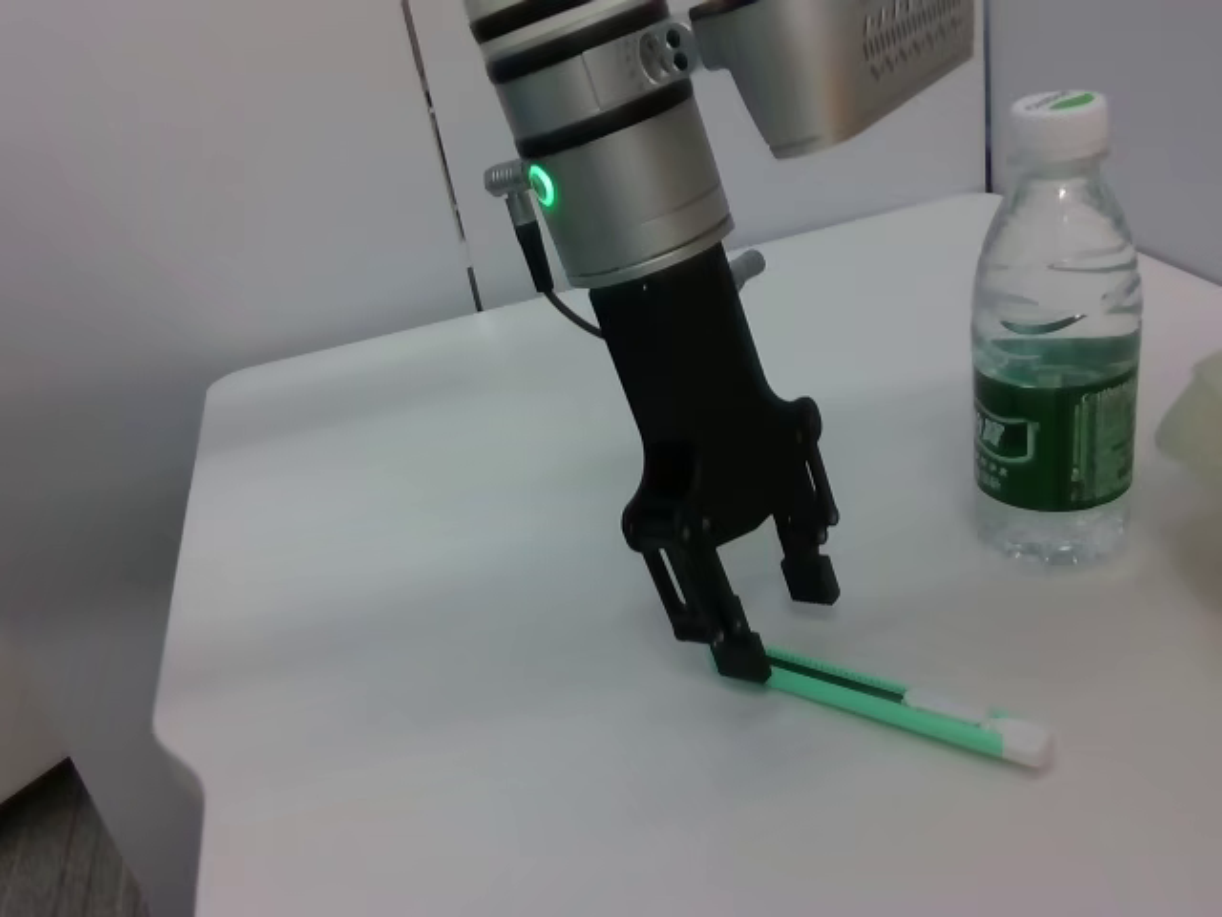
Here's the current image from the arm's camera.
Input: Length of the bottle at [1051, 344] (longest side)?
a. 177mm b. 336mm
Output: a.
